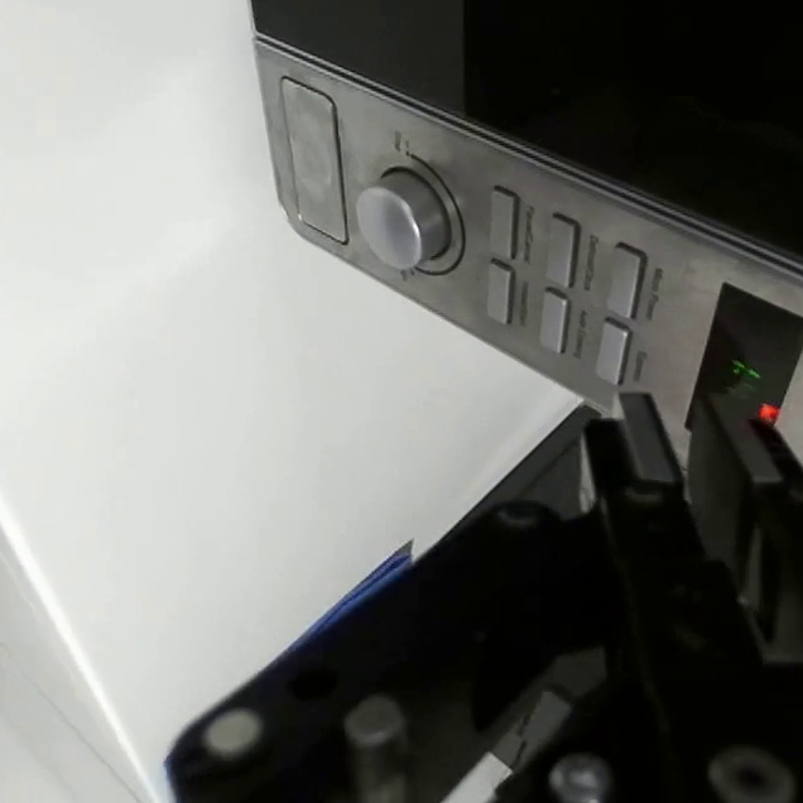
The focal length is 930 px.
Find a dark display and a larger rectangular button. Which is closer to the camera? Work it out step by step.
Dark display: pixel (754, 342), depth ~ 22.7 cm
Larger rectangular button: pixel (311, 162), depth ~ 30.9 cm
Comparison: 22.7 < 30.9
Closer: dark display
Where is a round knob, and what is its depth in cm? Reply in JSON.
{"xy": [405, 221], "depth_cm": 27.5}
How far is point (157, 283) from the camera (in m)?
0.320
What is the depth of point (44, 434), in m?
0.312
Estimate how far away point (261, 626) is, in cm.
47.9
